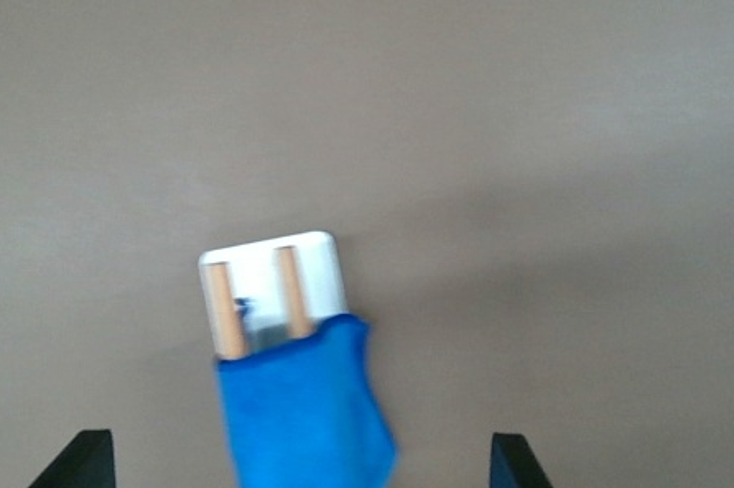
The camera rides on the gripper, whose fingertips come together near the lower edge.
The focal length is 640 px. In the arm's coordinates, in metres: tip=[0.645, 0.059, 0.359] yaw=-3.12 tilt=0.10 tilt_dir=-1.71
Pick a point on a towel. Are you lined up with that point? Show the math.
Towel: pixel (313, 449)
Going straight down, the gripper lands at: (323, 321)
Gap right in the picture ≈ -0.008 m
Gap up in the picture ≈ -0.077 m
Picture right, in the arm's axes = (cos(yaw), sin(yaw)) = (cos(-3.12), sin(-3.12)) = (-1.000, -0.022)
Picture up, in the arm's axes = (-sin(yaw), cos(yaw)) = (0.022, -1.000)
Move = gap right * picture right + gap up * picture up = -0.008 * (-1.000, -0.022) + (-0.077) * (0.022, -1.000) = (0.006, 0.077) m
New position = tip + move = (0.645, 0.059) + (0.006, 0.077) = (0.651, 0.136) m
Length of the move = sqrt(0.006^2 + 0.077^2) = 0.077 m
Lined up (within 0.02 m)? 0.077 >= 0.02, so no
